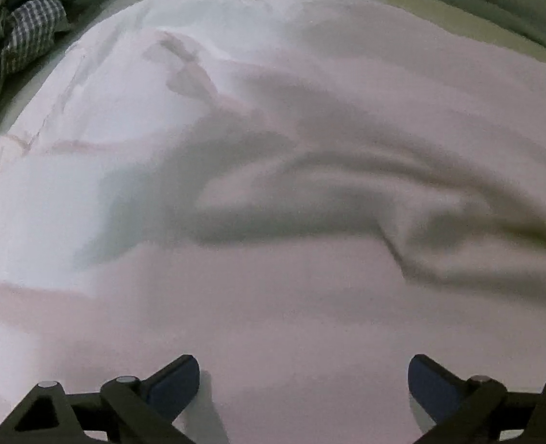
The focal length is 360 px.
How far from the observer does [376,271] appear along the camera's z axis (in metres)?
0.200

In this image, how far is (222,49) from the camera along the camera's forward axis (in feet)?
0.956

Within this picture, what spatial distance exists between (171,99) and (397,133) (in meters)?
0.131

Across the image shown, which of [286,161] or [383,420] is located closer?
[383,420]

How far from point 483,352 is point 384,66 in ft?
0.674

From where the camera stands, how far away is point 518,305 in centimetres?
17.8

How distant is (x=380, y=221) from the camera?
0.193m

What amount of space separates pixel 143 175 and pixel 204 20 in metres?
0.194

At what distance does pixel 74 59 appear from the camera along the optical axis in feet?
0.960

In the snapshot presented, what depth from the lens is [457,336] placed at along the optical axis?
0.584 feet

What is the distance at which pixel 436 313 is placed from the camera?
0.611 ft

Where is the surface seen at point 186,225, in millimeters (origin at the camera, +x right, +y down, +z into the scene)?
(-49, 1, 201)

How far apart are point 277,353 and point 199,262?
0.228 feet

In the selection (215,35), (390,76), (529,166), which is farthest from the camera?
(215,35)

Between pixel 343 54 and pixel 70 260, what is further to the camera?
pixel 343 54

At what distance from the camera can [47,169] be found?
0.194 metres

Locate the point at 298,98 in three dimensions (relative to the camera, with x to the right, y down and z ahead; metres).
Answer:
(0.014, -0.073, 0.205)

